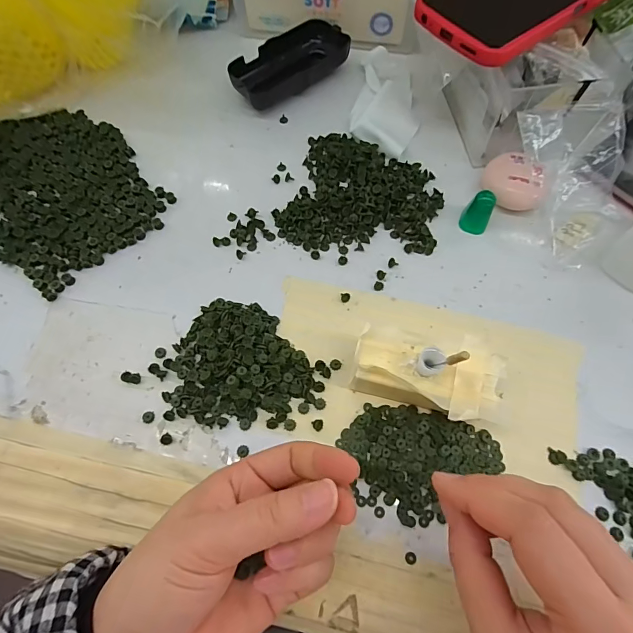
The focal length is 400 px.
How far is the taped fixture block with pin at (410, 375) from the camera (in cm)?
23.9
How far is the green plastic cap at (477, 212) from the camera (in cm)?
29.4
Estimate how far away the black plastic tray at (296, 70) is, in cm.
36.0
